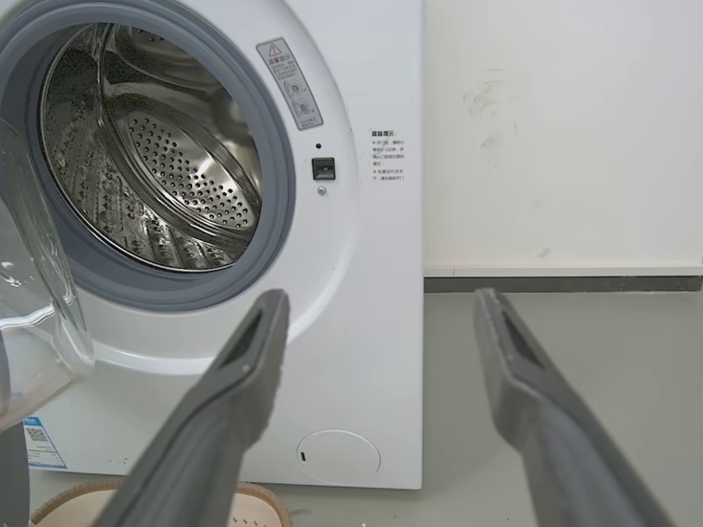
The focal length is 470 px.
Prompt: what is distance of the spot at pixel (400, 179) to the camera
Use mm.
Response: Depth: 445 millimetres.

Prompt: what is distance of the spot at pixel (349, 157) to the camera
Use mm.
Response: Depth: 457 millimetres.

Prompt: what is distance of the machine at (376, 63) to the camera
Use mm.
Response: Depth: 404 millimetres.

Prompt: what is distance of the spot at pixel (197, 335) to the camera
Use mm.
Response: Depth: 582 millimetres.

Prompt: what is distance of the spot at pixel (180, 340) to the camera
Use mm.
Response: Depth: 589 millimetres.

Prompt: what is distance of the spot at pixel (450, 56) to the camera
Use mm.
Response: Depth: 923 millimetres.

